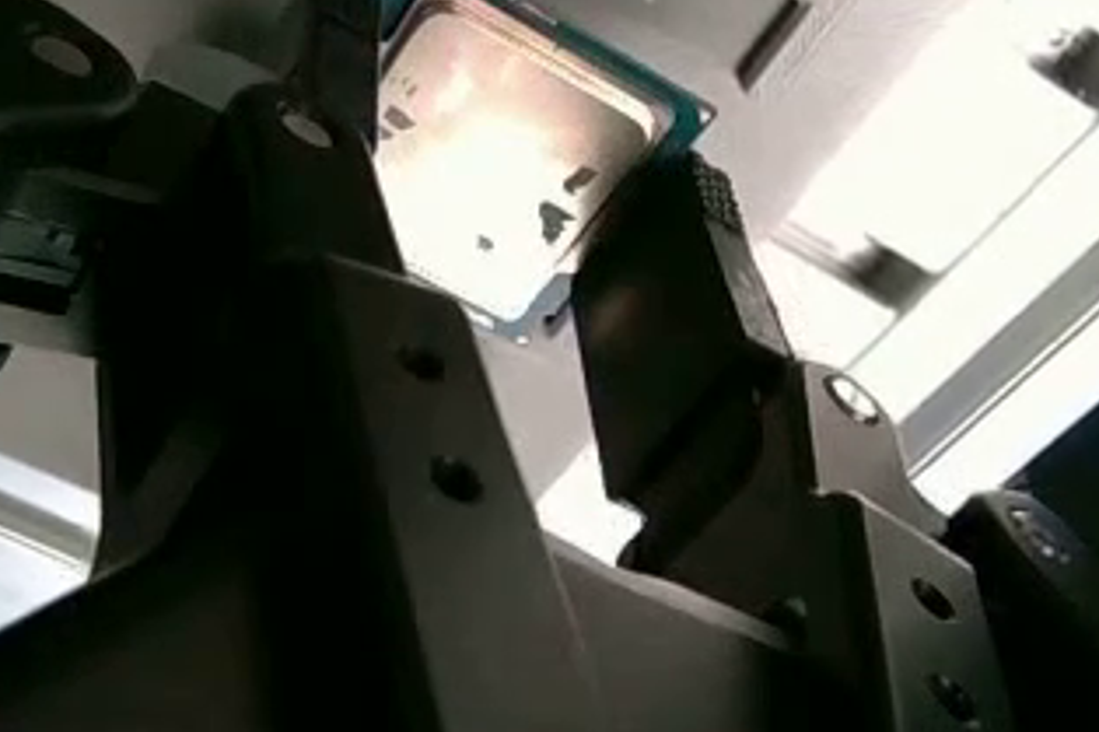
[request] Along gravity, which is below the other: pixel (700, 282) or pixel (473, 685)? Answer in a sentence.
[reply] Pixel (700, 282) is lower.
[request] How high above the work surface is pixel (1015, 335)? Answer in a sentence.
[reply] It's 0.000 metres up.
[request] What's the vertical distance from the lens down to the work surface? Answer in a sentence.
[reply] It's 0.162 metres up.
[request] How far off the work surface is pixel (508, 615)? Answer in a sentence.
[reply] Its height is 0.114 metres.
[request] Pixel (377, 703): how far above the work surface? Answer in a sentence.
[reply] It's 0.121 metres up.
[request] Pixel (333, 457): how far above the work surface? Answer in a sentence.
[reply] Its height is 0.105 metres.
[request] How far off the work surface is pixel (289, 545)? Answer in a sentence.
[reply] It's 0.108 metres up.
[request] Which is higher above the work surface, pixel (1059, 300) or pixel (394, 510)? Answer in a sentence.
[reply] It's pixel (394, 510).
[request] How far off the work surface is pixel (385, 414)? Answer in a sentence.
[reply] It's 0.101 metres up.
